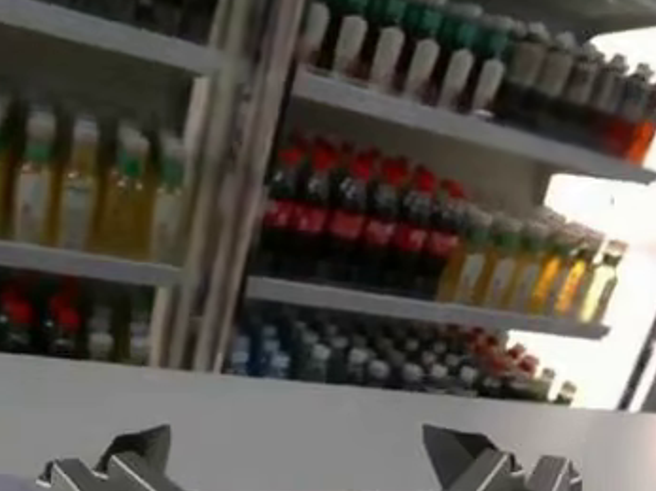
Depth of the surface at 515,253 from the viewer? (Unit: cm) 133.8 centimeters
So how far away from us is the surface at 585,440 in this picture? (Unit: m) 0.645 meters
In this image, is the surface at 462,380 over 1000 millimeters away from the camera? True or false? true
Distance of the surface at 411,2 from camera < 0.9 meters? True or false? false
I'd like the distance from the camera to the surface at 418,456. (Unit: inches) 20.2 inches
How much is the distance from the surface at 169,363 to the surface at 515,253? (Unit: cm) 74.0 centimeters
